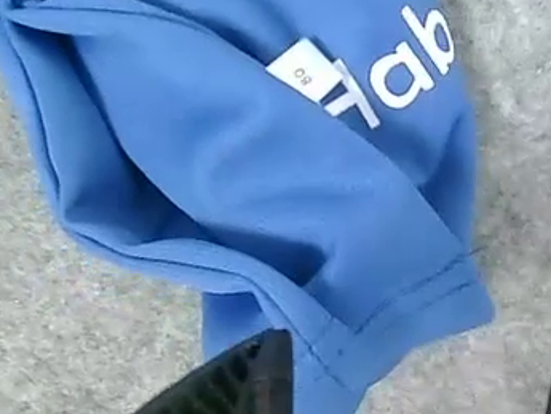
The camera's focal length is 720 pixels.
depth check: the point at <444, 0> beyond the point at <398, 403>? (yes/no) No.
Check whether the point at <23, 259> lies at a greater depth than the point at <75, 136>. (yes/no) Yes.
Distance of the point at <75, 136> relative to the point at <444, 0>? 10.3cm.
Say the depth of the point at <56, 43>. 19.2cm.
Can you tell me which is farther away, the point at <93, 210> or the point at <79, 283>? The point at <79, 283>.
